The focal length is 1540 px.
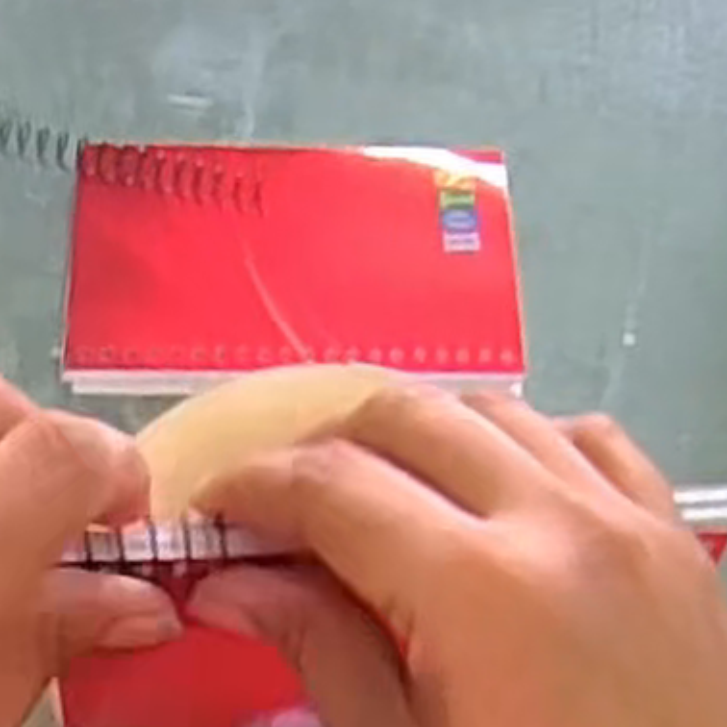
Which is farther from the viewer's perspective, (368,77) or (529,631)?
(368,77)

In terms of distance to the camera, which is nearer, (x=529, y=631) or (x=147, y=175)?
(x=529, y=631)

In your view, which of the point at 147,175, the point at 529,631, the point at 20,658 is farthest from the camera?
the point at 147,175

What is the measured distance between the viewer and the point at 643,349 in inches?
18.25

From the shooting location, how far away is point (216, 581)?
28.4 centimetres

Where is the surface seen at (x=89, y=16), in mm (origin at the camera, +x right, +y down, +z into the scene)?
(-93, -117, 512)

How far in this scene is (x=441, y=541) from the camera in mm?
243

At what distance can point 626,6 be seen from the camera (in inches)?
21.01

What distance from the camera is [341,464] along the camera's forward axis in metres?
0.259

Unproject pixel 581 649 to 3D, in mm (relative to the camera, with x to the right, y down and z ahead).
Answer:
(33, 43, 237)

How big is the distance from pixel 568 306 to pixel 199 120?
0.134m

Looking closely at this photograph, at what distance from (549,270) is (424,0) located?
117 mm

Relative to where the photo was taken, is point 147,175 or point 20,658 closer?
point 20,658

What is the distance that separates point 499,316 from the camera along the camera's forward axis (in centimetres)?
45.3

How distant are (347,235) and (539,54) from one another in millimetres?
108

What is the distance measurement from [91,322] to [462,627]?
9.14 inches

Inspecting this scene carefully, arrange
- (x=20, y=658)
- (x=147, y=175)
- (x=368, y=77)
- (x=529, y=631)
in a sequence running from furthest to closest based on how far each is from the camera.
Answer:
(x=368, y=77) → (x=147, y=175) → (x=20, y=658) → (x=529, y=631)

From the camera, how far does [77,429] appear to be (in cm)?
24.8

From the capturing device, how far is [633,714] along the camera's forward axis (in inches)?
9.38

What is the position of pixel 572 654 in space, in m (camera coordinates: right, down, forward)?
(0.031, 0.044, 0.236)

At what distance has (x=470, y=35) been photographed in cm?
52.1

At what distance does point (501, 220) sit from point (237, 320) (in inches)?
3.47

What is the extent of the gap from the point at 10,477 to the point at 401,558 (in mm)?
63
